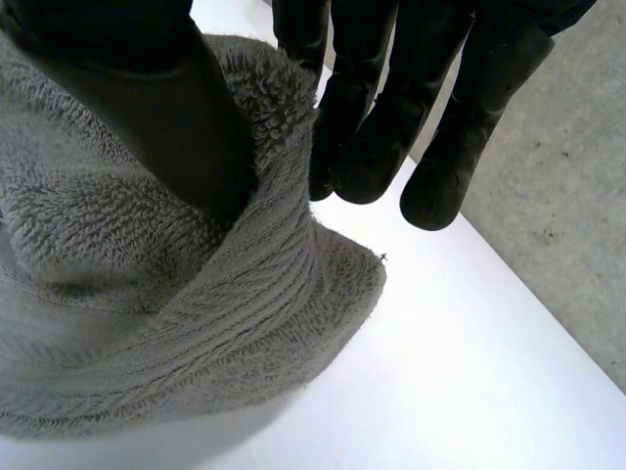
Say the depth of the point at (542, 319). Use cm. approx. 54 cm
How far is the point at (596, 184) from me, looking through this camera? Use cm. approx. 53 cm
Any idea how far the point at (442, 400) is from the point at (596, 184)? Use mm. approx. 421 mm
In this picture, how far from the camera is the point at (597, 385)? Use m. approx. 0.50 m
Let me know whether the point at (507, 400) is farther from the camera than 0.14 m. yes
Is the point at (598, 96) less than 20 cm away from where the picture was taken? no
